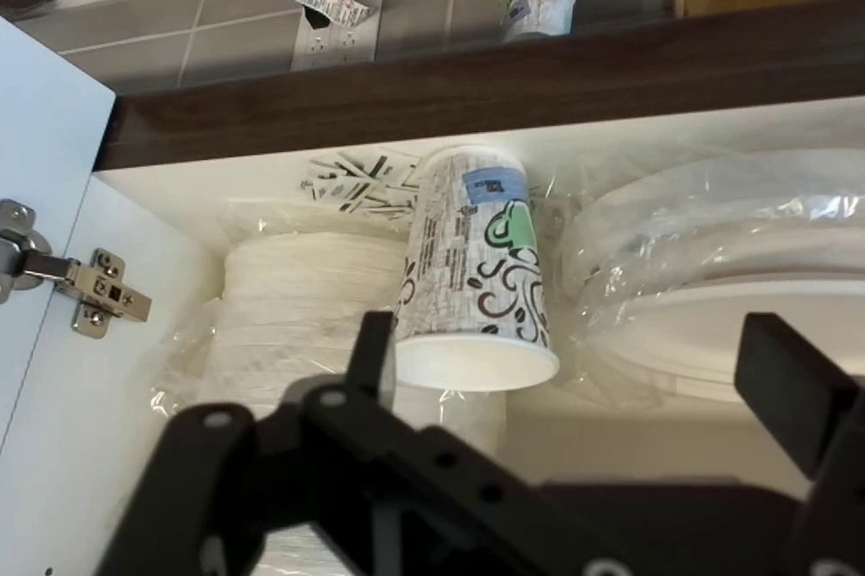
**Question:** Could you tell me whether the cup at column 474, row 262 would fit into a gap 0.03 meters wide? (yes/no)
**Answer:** No

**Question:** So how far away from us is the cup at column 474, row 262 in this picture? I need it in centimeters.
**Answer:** The cup at column 474, row 262 sits about 30.3 centimeters away.

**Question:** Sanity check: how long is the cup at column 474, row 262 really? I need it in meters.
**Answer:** I'd guess 0.128 meters.

